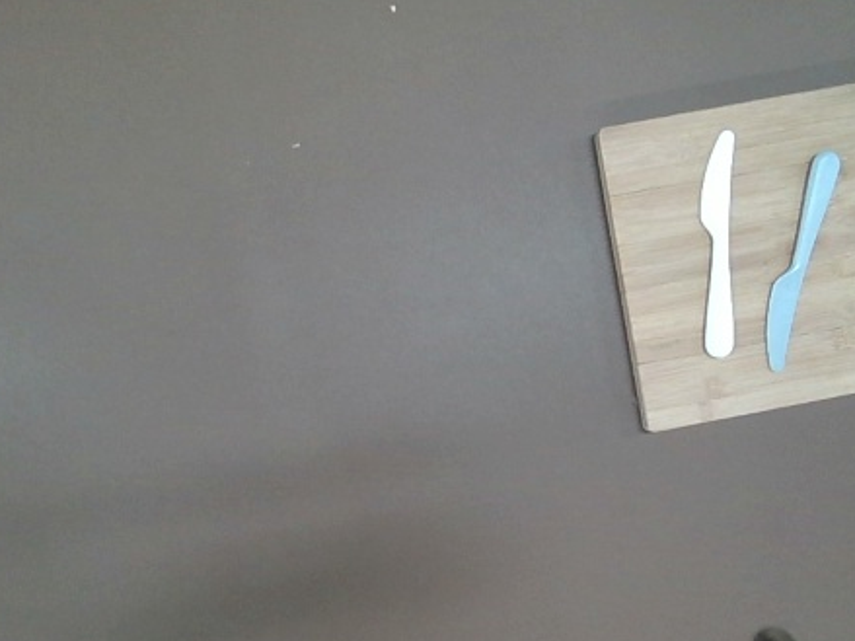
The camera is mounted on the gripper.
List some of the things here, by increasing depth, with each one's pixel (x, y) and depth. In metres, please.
1. light blue knife: [824, 168], 0.581 m
2. white knife: [715, 191], 0.581 m

